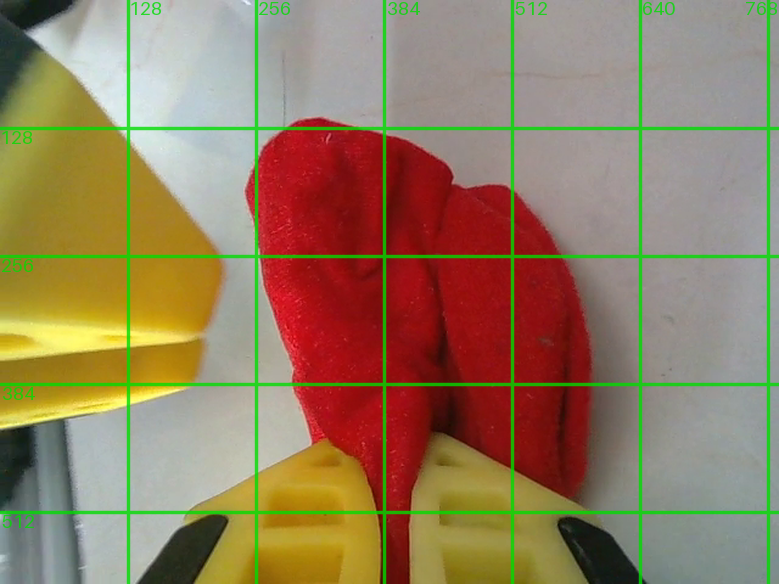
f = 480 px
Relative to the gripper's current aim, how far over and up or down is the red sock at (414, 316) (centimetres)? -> 0.3 to the right and 3.1 up
